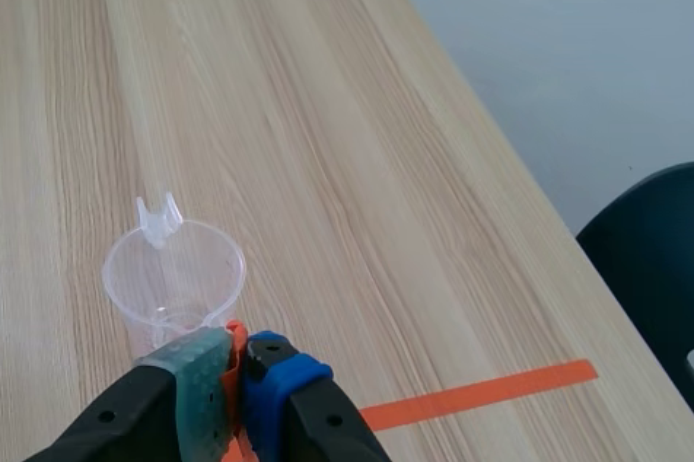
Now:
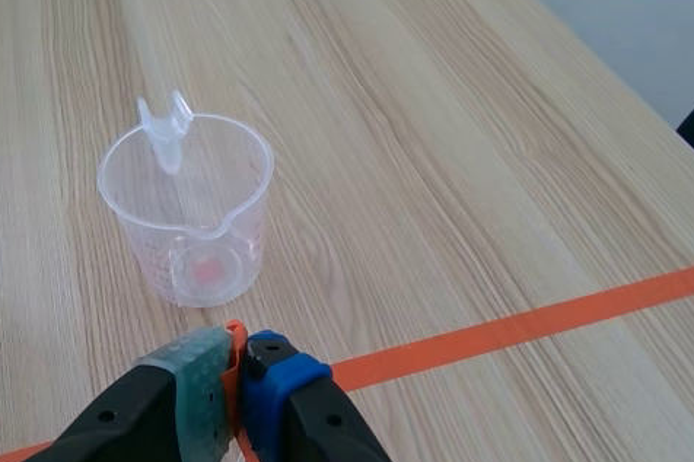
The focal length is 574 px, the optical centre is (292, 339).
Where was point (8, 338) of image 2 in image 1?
[13, 387]
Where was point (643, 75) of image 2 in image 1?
[578, 150]
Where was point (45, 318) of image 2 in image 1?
[45, 371]
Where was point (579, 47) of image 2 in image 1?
[509, 154]
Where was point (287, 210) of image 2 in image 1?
[254, 287]
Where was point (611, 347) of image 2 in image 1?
[500, 425]
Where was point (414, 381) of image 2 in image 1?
hidden
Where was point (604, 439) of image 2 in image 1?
out of view
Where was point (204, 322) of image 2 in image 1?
hidden
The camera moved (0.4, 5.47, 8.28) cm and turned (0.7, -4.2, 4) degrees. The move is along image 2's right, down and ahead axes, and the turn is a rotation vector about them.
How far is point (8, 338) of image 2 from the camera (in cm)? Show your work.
Same point in image 1: (13, 387)
Lens distortion: small
With the camera's turn undone = (13, 387) rotated by (-0.7, 4.2, -4) degrees = (67, 410)
Shift in y = 410 - 338 = 72 px
Pixels from centre = 410 - 339 = 71 px
Depth = (focal length * move down - pixels from centre * move ahead) / shift = (574 * 5.47 - 71 * 8.28) / 72 = (3139.78 - 587.88) / 72 = 2551.9 / 72 = 35.4 cm
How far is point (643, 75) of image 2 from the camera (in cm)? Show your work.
Same point in image 1: (578, 150)
Lens distortion: too large to triangulate
Estimated depth ~ 87.5 cm
